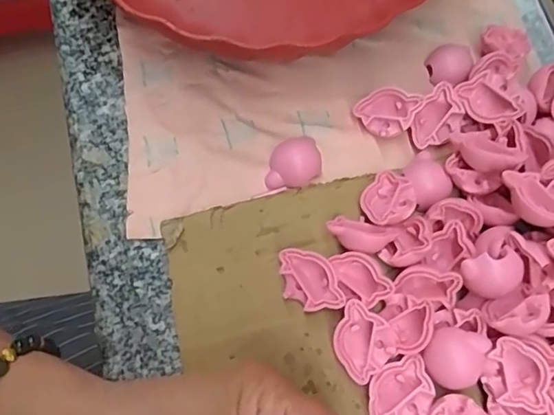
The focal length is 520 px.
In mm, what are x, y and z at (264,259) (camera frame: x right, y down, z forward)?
(-6, 27, 274)

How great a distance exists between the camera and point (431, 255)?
0.880 ft

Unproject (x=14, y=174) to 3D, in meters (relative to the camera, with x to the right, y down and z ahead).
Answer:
(-0.657, -0.082, 1.301)

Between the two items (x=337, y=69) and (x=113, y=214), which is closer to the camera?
(x=113, y=214)

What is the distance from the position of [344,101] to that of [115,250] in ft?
0.51

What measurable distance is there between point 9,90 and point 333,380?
47.26 inches

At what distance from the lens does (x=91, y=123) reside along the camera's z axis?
0.30 m

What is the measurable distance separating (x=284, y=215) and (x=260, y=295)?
45mm

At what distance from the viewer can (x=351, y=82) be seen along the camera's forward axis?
12.32 inches

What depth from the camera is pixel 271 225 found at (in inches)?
10.92

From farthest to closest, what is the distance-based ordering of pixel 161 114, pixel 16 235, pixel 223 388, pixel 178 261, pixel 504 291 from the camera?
pixel 16 235 → pixel 161 114 → pixel 178 261 → pixel 504 291 → pixel 223 388

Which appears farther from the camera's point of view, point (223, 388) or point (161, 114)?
point (161, 114)

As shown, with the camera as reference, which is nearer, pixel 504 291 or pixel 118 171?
pixel 504 291

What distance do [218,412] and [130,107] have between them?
180 millimetres

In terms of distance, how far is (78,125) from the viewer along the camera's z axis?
0.968ft

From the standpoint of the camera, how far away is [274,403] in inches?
8.23

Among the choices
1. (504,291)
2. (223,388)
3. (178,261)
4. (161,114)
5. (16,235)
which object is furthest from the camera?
(16,235)

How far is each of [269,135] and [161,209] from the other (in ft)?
0.25

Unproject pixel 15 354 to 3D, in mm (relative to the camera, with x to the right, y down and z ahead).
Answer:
(-114, 64, 226)

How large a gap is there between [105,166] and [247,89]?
0.09 m

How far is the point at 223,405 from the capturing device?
0.21 m

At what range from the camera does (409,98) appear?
0.29m

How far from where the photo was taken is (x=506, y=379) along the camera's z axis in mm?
243
